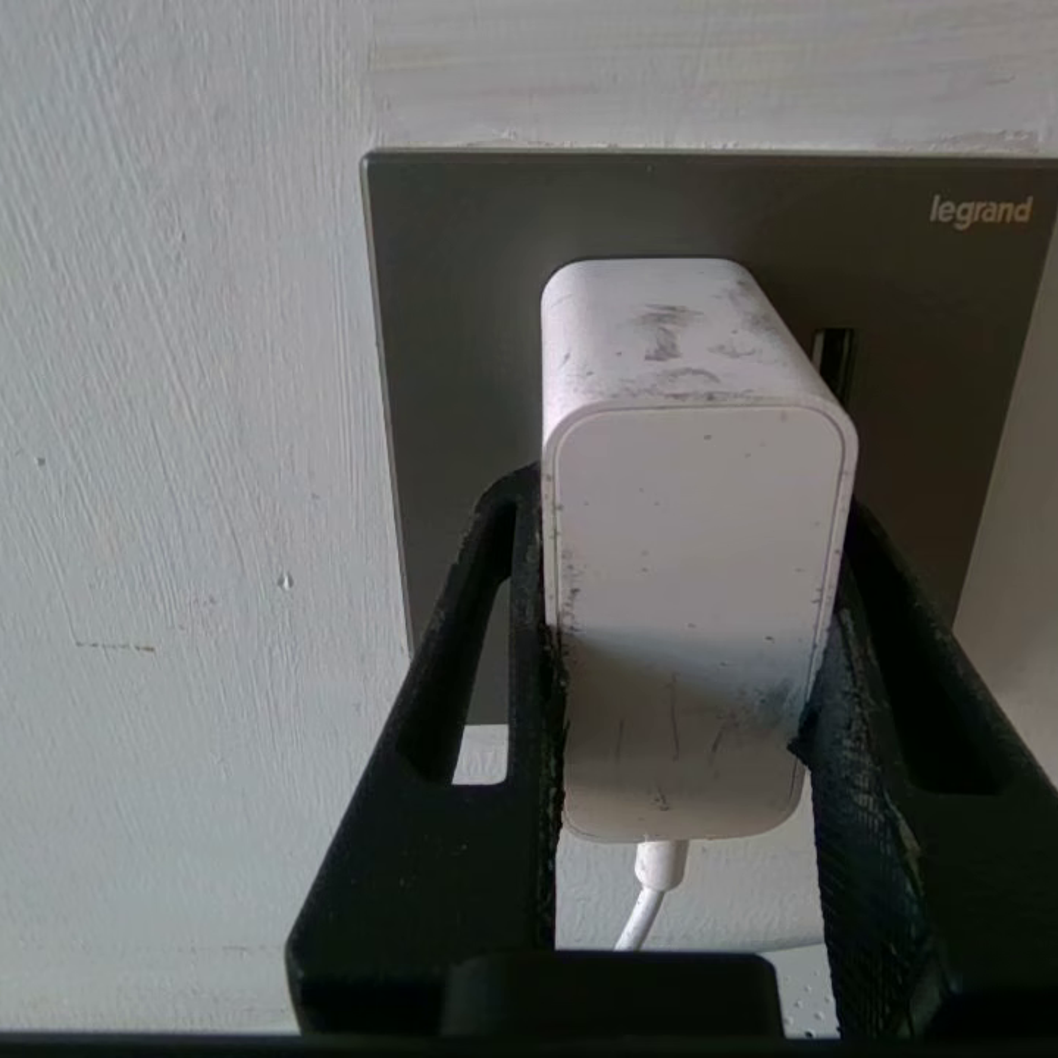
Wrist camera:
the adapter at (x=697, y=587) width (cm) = 3.0
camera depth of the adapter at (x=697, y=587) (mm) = 98
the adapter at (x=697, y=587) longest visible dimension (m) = 0.073
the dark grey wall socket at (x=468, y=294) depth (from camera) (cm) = 12.5
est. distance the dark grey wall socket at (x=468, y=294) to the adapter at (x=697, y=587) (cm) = 5.3
